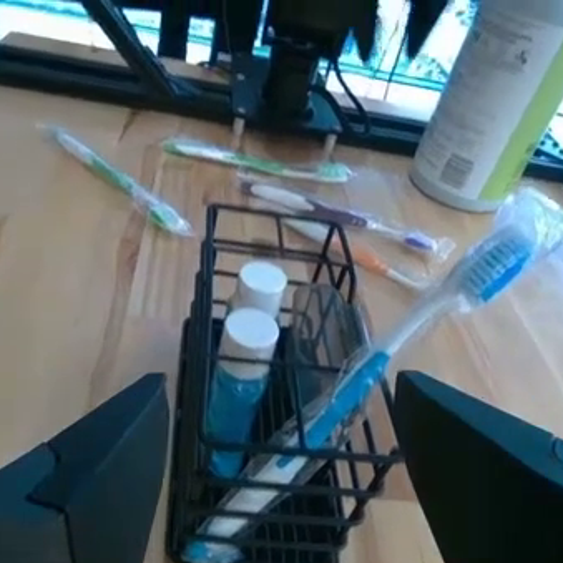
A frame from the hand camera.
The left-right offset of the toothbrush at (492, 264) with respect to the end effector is 70 millimetres to the right.
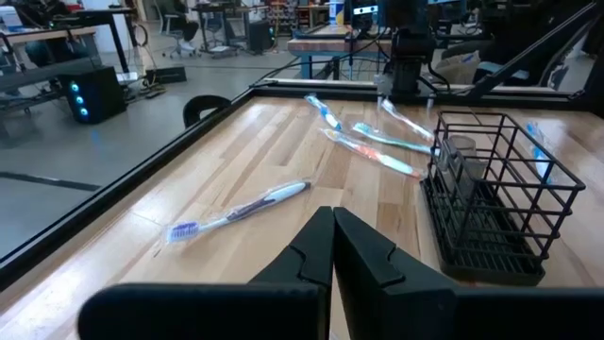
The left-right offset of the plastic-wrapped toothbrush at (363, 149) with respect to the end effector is 84 millimetres to the right.
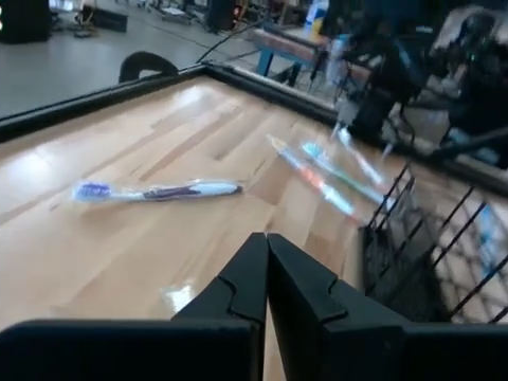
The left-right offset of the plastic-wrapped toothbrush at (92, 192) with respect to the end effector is 136 millimetres to the left.
